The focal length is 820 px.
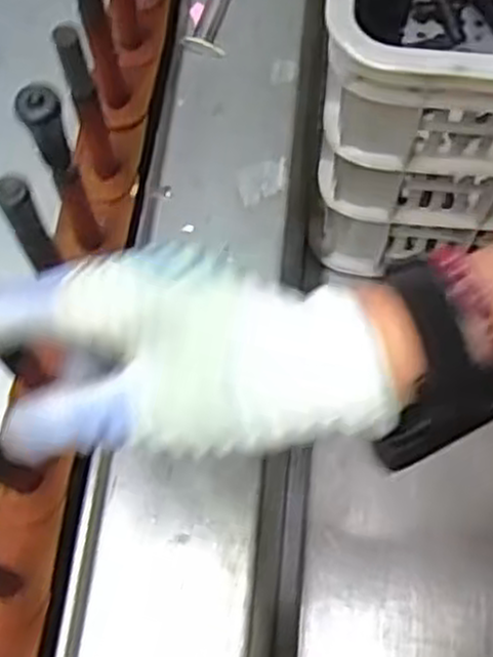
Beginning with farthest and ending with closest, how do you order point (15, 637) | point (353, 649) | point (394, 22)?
point (394, 22), point (353, 649), point (15, 637)

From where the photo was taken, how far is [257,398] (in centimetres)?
31.0

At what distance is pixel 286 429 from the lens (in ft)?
1.03

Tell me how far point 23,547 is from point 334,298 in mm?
232

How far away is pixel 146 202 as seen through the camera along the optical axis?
550mm

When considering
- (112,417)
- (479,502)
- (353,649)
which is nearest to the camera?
(112,417)

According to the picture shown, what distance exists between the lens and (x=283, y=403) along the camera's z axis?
12.29 inches

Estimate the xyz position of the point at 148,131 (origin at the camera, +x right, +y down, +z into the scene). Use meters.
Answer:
(-0.068, -0.136, 0.553)

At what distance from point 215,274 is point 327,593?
0.39 meters

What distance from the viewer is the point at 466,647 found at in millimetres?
614

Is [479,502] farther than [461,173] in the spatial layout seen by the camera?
Yes

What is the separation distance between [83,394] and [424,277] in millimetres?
143

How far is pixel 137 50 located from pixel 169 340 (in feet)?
1.08

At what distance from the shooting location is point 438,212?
0.63 m

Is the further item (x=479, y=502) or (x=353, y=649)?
(x=479, y=502)

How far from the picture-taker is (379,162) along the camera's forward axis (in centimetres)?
55.2

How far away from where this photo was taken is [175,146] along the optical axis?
55.8cm

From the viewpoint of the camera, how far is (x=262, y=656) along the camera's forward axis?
0.61m

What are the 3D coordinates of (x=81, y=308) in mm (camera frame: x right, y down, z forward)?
(-61, -8, 303)

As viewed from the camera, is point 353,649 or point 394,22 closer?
point 353,649

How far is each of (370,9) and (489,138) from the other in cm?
34.1

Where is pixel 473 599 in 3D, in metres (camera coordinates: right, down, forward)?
(0.167, 0.198, 0.635)

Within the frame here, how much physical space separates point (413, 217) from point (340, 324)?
0.33 metres
